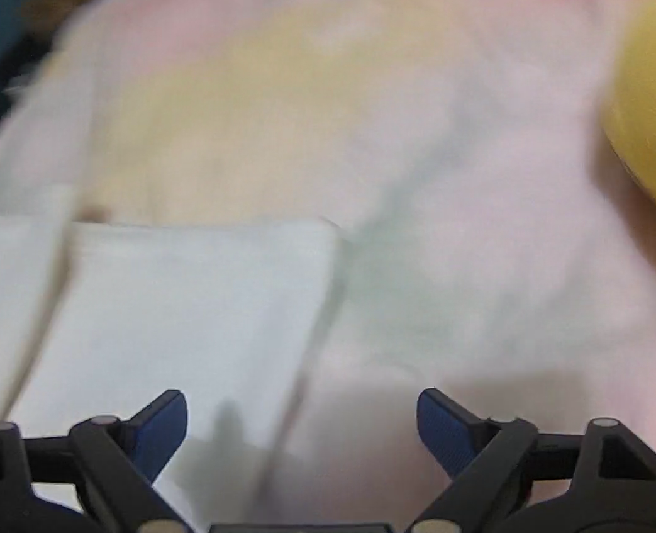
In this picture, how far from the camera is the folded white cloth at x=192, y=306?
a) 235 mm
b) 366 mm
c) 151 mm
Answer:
a
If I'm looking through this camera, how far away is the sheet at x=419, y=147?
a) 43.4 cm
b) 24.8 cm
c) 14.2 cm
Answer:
b
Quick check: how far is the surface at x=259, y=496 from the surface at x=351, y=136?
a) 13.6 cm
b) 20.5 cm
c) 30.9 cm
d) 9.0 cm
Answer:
b
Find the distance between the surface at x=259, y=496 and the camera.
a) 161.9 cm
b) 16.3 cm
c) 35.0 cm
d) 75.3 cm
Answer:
b
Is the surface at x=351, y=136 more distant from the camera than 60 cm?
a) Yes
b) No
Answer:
b
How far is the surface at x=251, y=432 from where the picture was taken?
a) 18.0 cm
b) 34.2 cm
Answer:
a
